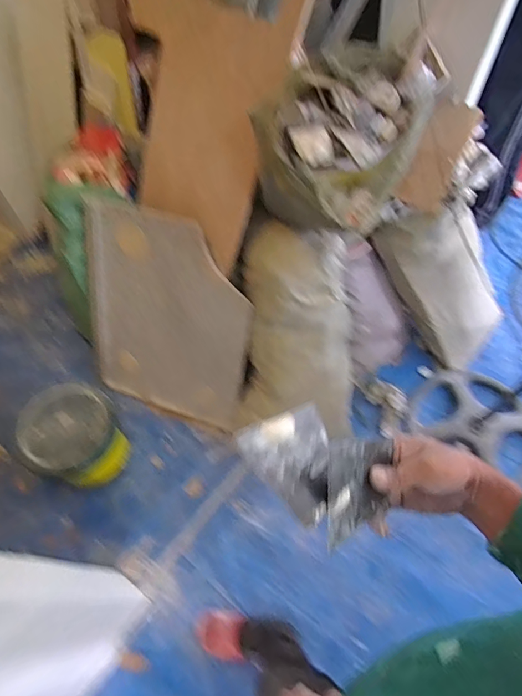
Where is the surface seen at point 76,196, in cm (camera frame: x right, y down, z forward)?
(-58.6, -48.0, 131.9)

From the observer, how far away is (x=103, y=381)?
5.601 feet

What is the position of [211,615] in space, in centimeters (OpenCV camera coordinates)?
(-15.2, 82.1, 127.8)

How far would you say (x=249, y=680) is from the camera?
1227 millimetres

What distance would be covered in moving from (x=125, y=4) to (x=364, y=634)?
6.675ft

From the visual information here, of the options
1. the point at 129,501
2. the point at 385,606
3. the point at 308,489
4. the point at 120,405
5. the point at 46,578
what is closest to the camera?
the point at 308,489

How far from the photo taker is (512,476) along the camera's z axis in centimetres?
152.9

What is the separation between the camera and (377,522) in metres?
0.42

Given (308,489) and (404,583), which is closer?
(308,489)

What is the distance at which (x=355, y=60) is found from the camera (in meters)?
0.86

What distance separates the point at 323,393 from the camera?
140.6 centimetres

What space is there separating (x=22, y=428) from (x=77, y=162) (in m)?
0.87

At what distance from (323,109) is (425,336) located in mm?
1105

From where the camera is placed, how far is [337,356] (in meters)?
1.41

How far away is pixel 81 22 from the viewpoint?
1.31 meters

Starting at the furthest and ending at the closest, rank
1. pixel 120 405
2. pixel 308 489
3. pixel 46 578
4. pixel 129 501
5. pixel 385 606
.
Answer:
pixel 120 405 → pixel 129 501 → pixel 385 606 → pixel 46 578 → pixel 308 489

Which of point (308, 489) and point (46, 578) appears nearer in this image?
point (308, 489)

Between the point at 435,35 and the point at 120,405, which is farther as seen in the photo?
the point at 120,405

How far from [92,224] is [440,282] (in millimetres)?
1240

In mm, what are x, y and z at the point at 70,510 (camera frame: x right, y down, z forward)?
(-679, 578, 1484)

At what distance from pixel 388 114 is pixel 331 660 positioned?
4.868 feet

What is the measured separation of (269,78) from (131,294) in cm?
79.9

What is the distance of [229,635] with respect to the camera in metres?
1.25
